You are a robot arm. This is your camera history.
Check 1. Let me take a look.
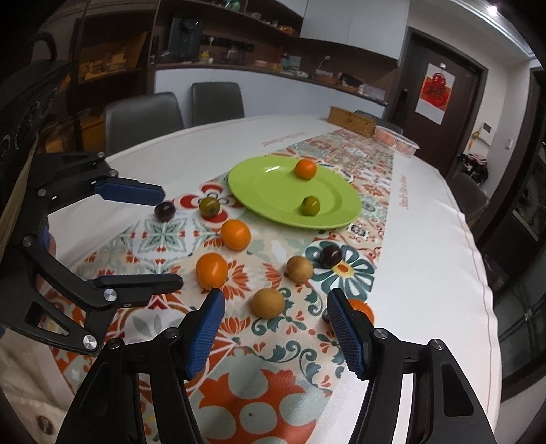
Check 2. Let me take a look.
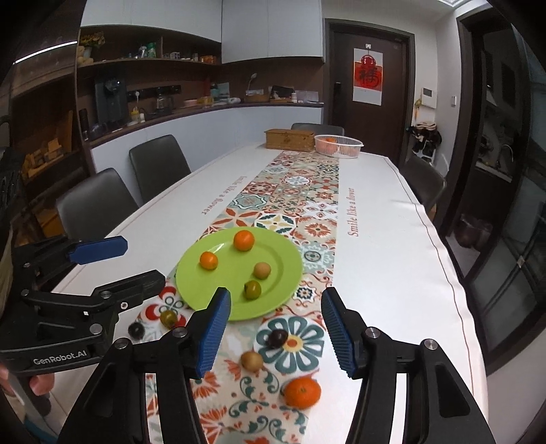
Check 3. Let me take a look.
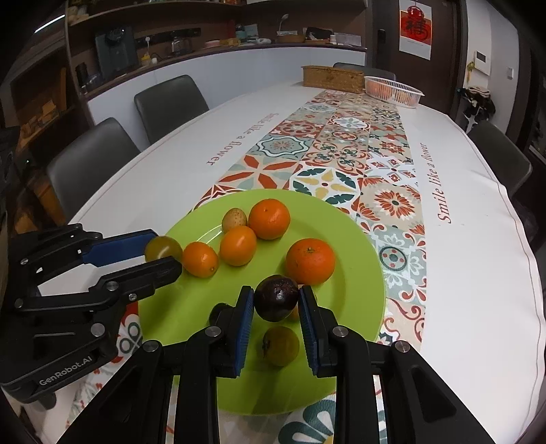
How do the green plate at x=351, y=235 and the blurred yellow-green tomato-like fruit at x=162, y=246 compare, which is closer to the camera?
the blurred yellow-green tomato-like fruit
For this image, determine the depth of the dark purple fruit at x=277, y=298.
11 centimetres
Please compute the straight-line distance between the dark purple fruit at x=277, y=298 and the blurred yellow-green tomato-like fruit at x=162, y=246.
8 centimetres
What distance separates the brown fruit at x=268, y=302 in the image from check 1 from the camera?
17 centimetres
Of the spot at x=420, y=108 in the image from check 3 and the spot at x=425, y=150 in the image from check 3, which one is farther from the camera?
the spot at x=420, y=108 in the image from check 3
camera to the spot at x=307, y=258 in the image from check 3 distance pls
16 centimetres
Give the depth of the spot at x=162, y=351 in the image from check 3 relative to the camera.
7 centimetres
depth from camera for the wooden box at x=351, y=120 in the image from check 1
96 centimetres
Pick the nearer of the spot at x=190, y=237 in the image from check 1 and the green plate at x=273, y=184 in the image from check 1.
the spot at x=190, y=237 in the image from check 1
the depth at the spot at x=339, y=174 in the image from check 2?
78 centimetres
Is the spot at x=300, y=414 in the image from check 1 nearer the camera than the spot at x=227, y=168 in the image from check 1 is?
yes
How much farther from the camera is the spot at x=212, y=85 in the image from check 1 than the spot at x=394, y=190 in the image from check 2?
29 centimetres
